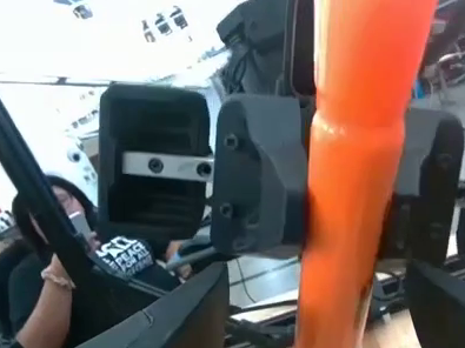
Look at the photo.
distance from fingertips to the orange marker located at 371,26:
69 mm
